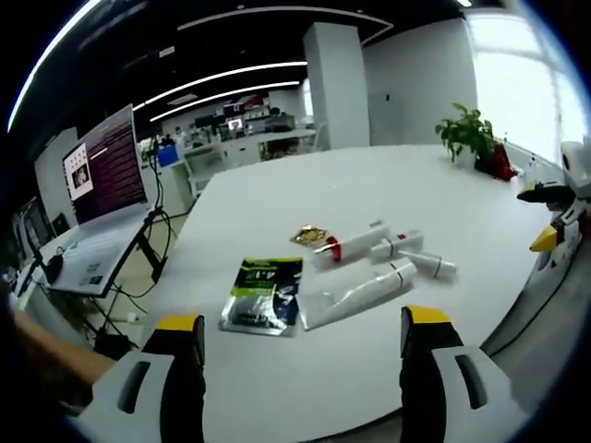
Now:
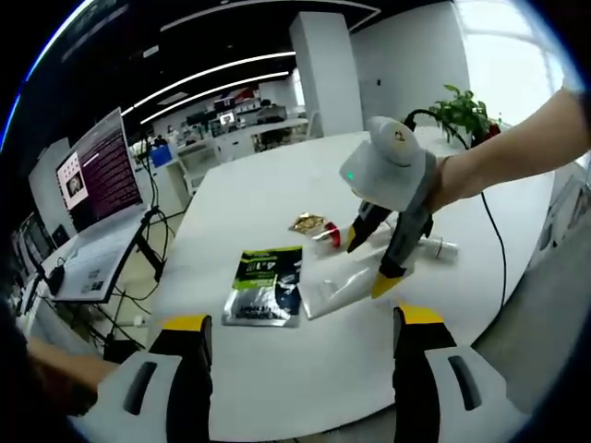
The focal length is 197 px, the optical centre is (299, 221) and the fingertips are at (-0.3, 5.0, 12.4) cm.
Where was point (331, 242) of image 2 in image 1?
[332, 256]
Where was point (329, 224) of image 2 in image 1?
[330, 238]
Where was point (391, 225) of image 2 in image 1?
[390, 242]
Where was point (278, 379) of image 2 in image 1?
[272, 387]
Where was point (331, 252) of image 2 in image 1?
[330, 266]
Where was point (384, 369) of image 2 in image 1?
[382, 380]
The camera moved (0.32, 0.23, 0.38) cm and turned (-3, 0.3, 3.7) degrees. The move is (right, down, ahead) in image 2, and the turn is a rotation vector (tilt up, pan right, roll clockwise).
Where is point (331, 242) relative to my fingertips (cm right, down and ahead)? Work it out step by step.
In image 1: (332, 256)
Lens distortion: small
Without the rotation = (332, 256) rotated by (3, -0.3, -3.7) degrees = (333, 243)
Shift in x = 333 - 331 = 2 px, too small to triangulate
Depth ≈ 33.4 cm
Right of the camera = (x - centre x) * depth / focal length = (331 - 299) * 33.4 / 197 = 5.4 cm
Down from the camera = (y - centre y) * depth / focal length = (242 - 221) * 33.4 / 197 = 3.6 cm
Offset = (right, down, depth) - fingertips = (5.4, 3.6, 33.4) - (-0.3, 5.0, 12.4) = (5.7, -1.4, 21.0) cm
Would closing now pinch that exact spot? no
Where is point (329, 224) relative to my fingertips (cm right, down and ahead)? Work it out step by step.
In image 1: (330, 238)
Lens distortion: small
Without the rotation = (330, 238) rotated by (3, -0.3, -3.7) degrees = (330, 226)
Shift in y = 226 - 224 = 2 px, too small to triangulate
Depth ≈ 34.0 cm
Right of the camera = (x - centre x) * depth / focal length = (329 - 299) * 34.0 / 197 = 5.2 cm
Down from the camera = (y - centre y) * depth / focal length = (224 - 221) * 34.0 / 197 = 0.5 cm
Offset = (right, down, depth) - fingertips = (5.2, 0.5, 34.0) - (-0.3, 5.0, 12.4) = (5.5, -4.5, 21.6) cm
Would closing now pinch that exact spot? no
